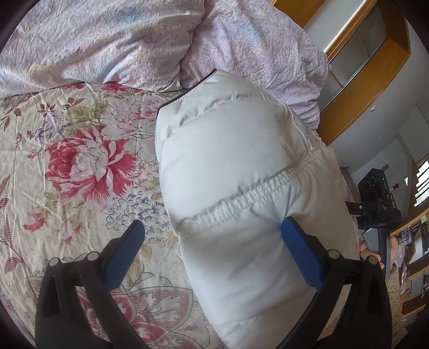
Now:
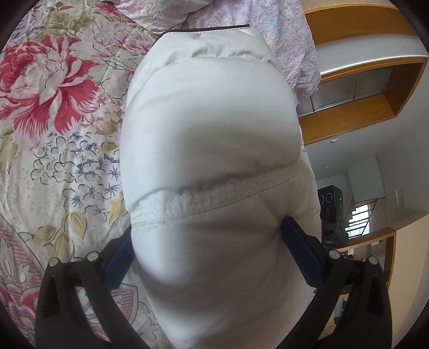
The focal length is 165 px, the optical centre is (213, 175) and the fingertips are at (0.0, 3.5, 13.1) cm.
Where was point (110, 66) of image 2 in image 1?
[138, 137]
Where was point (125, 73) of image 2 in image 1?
[151, 139]
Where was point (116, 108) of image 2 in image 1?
[154, 168]
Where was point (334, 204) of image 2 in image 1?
[378, 185]
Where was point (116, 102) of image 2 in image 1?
[153, 164]
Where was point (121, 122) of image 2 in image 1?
[159, 179]
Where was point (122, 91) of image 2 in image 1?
[154, 154]
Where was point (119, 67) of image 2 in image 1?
[145, 136]
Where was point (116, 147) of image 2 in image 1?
[163, 195]
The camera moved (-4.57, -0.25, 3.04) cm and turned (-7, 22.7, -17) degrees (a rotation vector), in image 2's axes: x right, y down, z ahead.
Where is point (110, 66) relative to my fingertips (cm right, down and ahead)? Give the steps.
Match in image 1: (138, 137)
Lens distortion: too large to triangulate
Depth ≈ 11.2 cm
Right of the camera ≈ -10.2 cm
Down from the camera ≈ -10.8 cm
Offset = (right, down, depth) - fingertips = (-10.2, -10.8, 11.2) - (0.0, 3.5, 13.1) = (-10.2, -14.3, -1.9) cm
Between the fingers? no
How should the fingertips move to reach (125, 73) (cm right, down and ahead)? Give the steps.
Match in image 1: (151, 139)
Lens distortion: too large to triangulate
Depth ≈ 12.5 cm
Right of the camera ≈ -8.9 cm
Down from the camera ≈ -10.3 cm
Offset = (right, down, depth) - fingertips = (-8.9, -10.3, 12.5) - (0.0, 3.5, 13.1) = (-8.9, -13.8, -0.6) cm
Between the fingers? no
